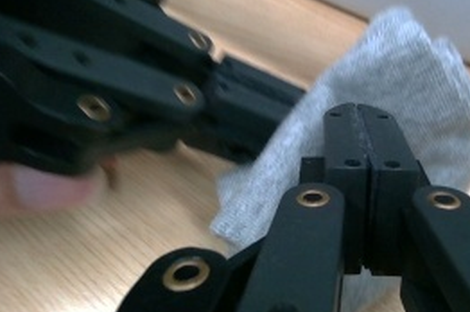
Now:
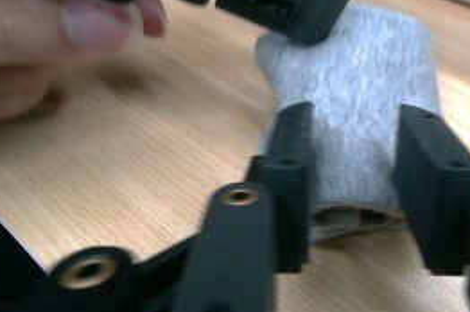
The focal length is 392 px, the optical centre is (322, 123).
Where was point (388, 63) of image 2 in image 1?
hidden
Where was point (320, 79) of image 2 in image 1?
hidden
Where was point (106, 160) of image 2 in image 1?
[33, 265]
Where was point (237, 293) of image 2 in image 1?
on the gripper
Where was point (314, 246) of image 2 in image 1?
out of view
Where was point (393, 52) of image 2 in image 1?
hidden
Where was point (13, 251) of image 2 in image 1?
out of view
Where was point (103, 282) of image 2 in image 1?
on the gripper
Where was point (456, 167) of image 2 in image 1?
on the gripper
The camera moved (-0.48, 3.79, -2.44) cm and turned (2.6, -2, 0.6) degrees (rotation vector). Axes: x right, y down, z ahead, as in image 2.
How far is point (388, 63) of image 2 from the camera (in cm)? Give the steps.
Match in image 1: hidden, so can't triangulate
Depth ≈ 11.9 cm
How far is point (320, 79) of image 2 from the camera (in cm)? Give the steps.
Match in image 1: hidden, so can't triangulate
Depth ≈ 11.2 cm
